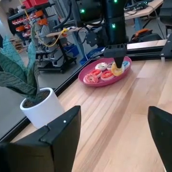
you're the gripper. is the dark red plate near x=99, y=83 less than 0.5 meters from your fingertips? yes
